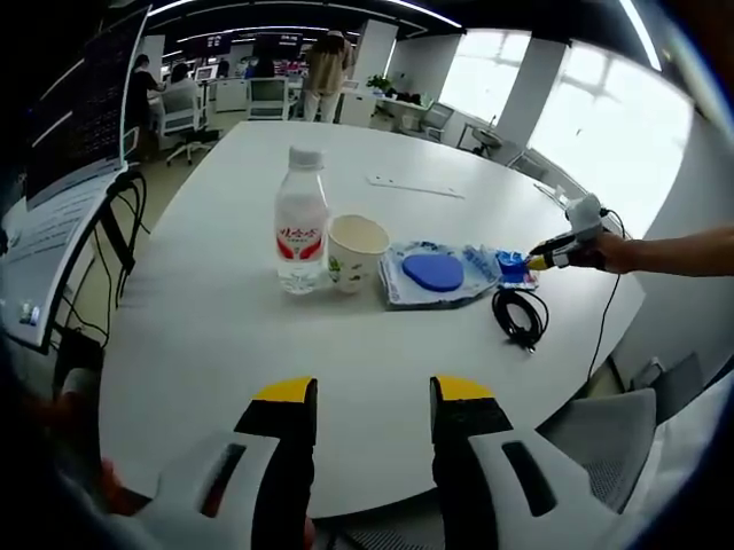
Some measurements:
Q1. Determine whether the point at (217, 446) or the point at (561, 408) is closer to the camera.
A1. the point at (217, 446)

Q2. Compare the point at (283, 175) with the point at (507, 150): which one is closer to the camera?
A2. the point at (283, 175)

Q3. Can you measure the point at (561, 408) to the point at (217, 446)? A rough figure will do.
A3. 0.42m

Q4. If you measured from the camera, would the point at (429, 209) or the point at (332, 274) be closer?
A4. the point at (332, 274)

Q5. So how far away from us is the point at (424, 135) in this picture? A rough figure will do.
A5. 2.67m

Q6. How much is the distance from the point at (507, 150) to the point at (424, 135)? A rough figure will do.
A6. 1.53m

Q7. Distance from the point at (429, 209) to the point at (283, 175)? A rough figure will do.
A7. 0.34m

